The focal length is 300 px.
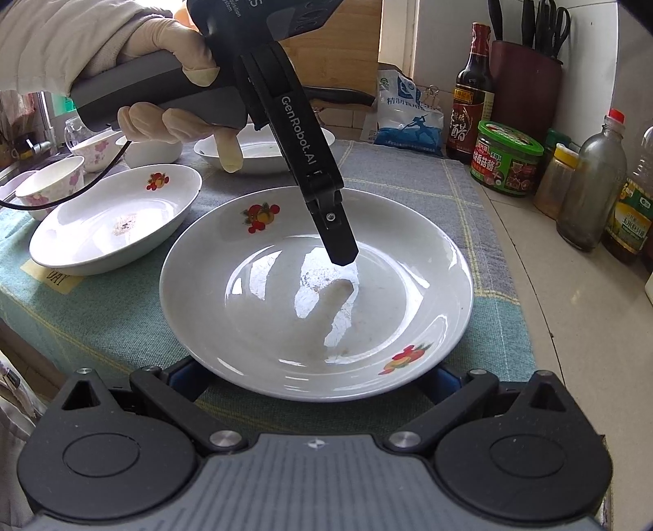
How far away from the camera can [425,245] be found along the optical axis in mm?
196

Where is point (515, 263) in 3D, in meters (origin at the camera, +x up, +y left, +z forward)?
(0.014, -0.178, 0.228)

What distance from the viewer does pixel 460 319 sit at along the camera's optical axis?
4.81 inches

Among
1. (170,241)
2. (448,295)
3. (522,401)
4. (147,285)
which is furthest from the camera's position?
(170,241)

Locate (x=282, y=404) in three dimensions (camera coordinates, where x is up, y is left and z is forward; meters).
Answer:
(-0.059, 0.016, 0.135)

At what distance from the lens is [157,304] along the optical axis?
0.18 meters

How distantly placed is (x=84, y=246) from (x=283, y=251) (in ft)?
0.63

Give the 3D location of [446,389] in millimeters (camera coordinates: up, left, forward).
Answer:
(-39, -46, 95)

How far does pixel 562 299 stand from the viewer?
0.20 metres

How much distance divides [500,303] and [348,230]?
12.3cm

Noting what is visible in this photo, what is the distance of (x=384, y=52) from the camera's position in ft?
1.66

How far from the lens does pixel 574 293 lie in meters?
0.20

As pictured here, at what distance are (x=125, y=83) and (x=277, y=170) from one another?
0.21 metres

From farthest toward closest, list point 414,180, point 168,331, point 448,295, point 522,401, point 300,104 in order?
1. point 414,180
2. point 168,331
3. point 448,295
4. point 300,104
5. point 522,401

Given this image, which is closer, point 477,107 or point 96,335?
point 96,335

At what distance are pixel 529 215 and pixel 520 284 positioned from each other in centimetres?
16.2

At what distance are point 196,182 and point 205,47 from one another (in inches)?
6.02

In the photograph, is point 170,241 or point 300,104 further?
point 170,241

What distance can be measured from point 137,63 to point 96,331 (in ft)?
0.56

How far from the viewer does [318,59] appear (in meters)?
0.43

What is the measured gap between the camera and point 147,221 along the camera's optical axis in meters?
0.25

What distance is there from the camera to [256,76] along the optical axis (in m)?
0.11

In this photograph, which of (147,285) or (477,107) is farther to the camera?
(477,107)
